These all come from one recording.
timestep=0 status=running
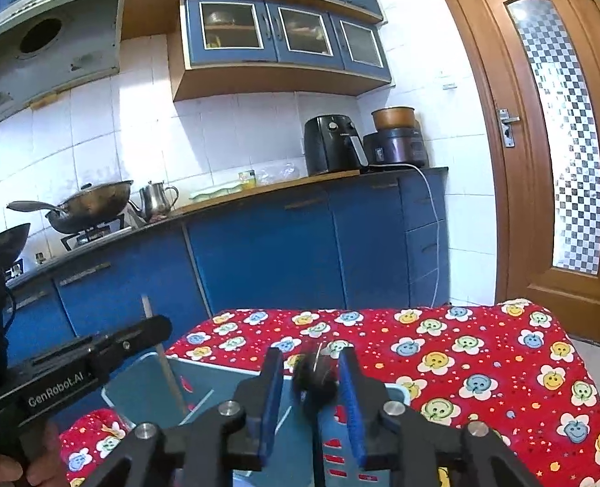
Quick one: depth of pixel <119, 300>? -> 0.590 metres
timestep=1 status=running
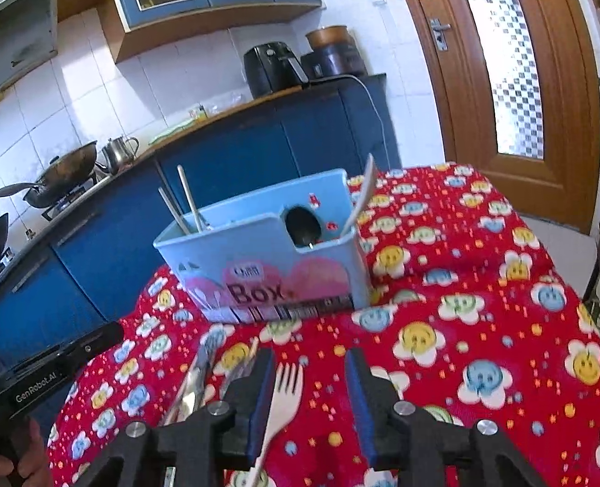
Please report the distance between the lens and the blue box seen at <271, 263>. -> 0.228 metres
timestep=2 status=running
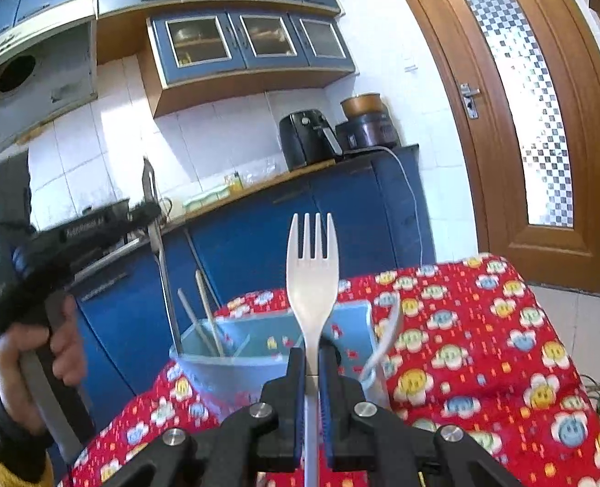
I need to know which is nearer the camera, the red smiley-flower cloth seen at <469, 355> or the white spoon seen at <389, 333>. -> the white spoon
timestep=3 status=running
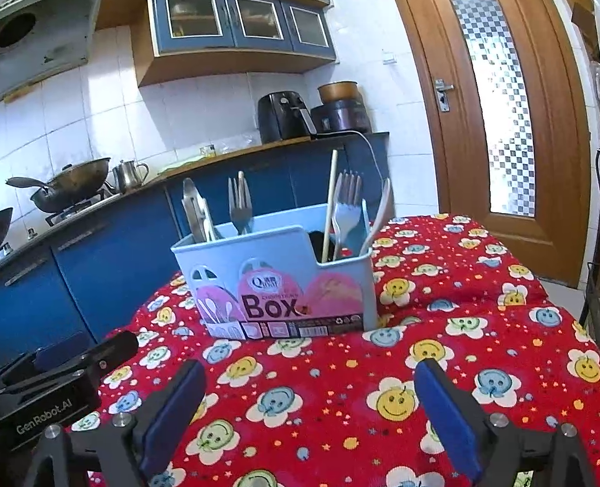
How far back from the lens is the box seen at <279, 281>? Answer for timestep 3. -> 0.241 metres
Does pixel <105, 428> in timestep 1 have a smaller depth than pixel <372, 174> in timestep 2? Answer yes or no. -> yes
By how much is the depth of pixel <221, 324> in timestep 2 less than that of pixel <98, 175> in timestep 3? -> 0.483 metres
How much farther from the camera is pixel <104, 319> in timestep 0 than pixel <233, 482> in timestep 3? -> 0.445 metres
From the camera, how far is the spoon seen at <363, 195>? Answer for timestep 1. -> 0.208 metres
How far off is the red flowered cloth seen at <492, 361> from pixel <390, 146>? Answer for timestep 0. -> 1.208 metres
